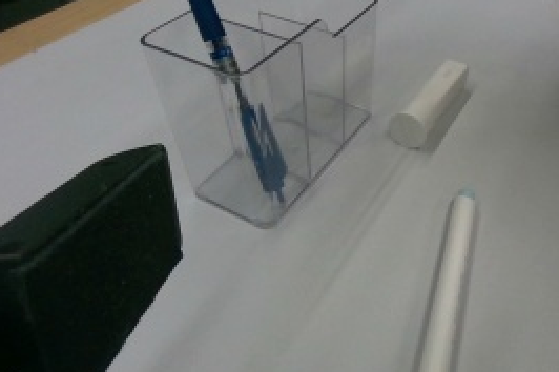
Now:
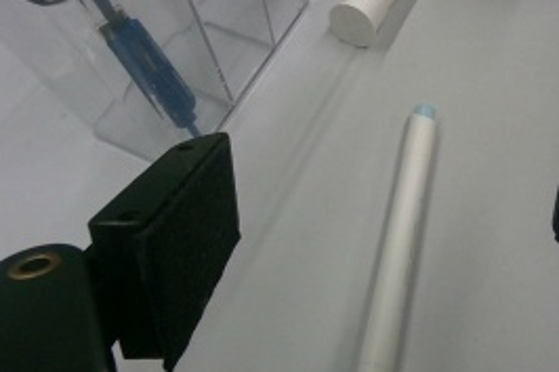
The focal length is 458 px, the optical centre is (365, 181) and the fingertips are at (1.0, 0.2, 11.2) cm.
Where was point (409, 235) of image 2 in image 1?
[458, 283]
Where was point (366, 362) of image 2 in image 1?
out of view
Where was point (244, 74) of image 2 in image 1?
[319, 161]
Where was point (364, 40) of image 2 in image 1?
[416, 142]
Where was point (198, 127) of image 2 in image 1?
[284, 193]
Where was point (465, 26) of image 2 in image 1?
[495, 139]
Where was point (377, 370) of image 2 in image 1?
out of view
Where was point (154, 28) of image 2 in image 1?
[271, 112]
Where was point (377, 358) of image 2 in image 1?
out of view
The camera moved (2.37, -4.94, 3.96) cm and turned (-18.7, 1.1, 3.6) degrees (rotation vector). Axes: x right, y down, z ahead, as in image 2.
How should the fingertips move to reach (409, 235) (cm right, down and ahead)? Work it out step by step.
Same point in image 1: (458, 283)
Lens distortion: small
Corrected for the turn = (458, 283) rotated by (18.7, -1.1, -3.6) degrees = (449, 126)
Parallax in y = 126 - 235 = -109 px
Pixels from centre = 126 - 181 = -55 px
Depth = (focal length * move down - pixels from centre * move ahead) / parallax = (458 * (-4.94) - (-55) * 3.96) / (-109) = (-2262.52 - (-217.8)) / (-109) = -2044.72 / (-109) = 18.8 cm
Right of the camera = (x - centre x) * depth / focal length = (409 - 365) * 18.8 / 458 = 1.8 cm
Down from the camera = (y - centre y) * depth / focal length = (235 - 181) * 18.8 / 458 = 2.2 cm
From the fingertips = (right, down, depth) - fingertips = (1.8, 2.2, 18.8) - (1.0, 0.2, 11.2) = (0.8, 2.0, 7.6) cm
Would closing now pinch that exact spot? no
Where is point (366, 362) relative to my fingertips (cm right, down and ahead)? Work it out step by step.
Same point in image 1: out of view, so can't triangulate
Depth: about 16.8 cm
Right of the camera = (x - centre x) * depth / focal length = (366 - 365) * 16.8 / 458 = 0.0 cm
Down from the camera = (y - centre y) * depth / focal length = (362 - 181) * 16.8 / 458 = 6.6 cm
From the fingertips = (right, down, depth) - fingertips = (0.0, 6.6, 16.8) - (1.0, 0.2, 11.2) = (-1.0, 6.4, 5.6) cm
Would closing now pinch that exact spot? no
